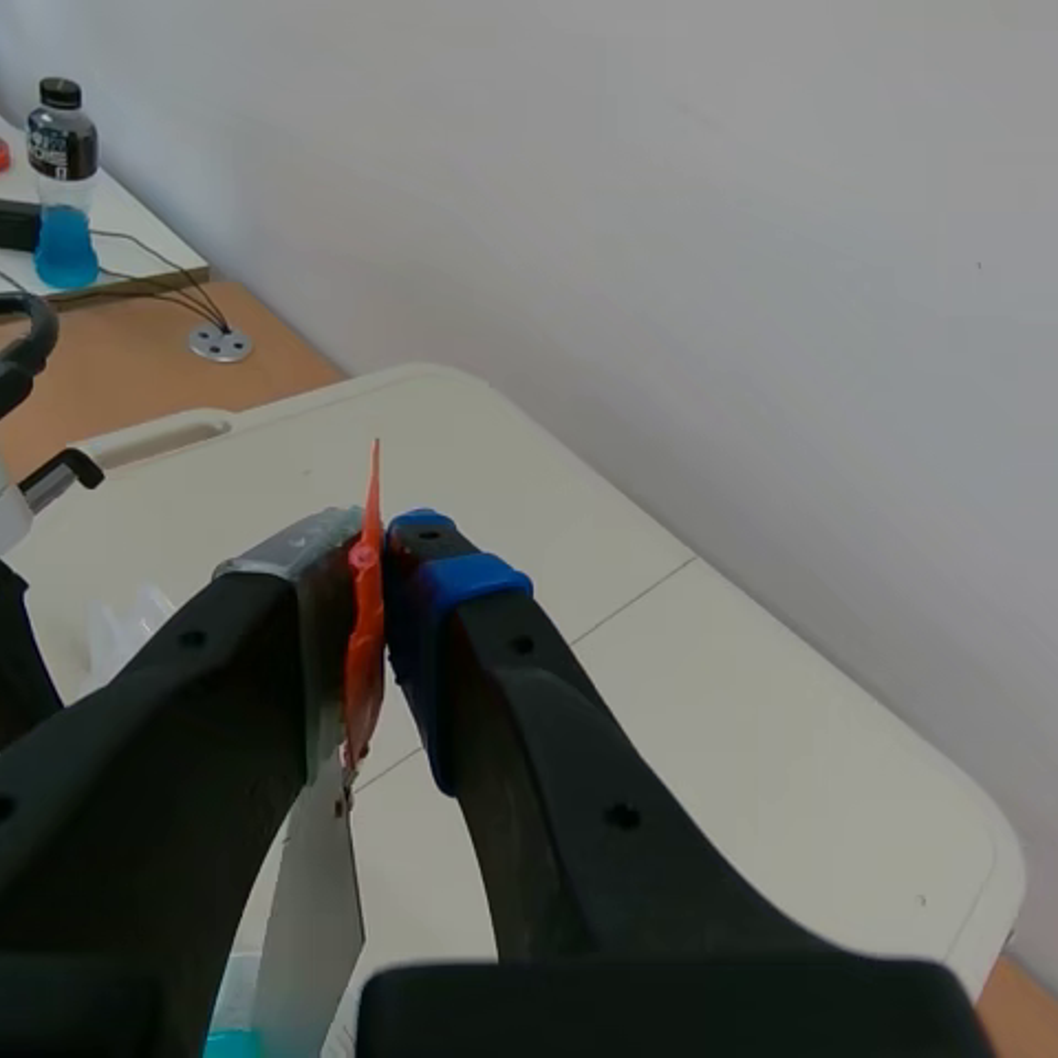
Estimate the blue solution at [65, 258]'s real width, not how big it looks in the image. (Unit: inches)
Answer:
I'd estimate 2.4 in.
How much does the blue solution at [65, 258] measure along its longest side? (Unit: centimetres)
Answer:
Maybe 9.0 cm.
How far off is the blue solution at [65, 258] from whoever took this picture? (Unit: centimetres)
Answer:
About 100.1 cm.
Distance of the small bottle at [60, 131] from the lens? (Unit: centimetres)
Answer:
The depth is 88.7 cm.
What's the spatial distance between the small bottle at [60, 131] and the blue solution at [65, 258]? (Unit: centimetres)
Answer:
Looks like 15.8 cm.
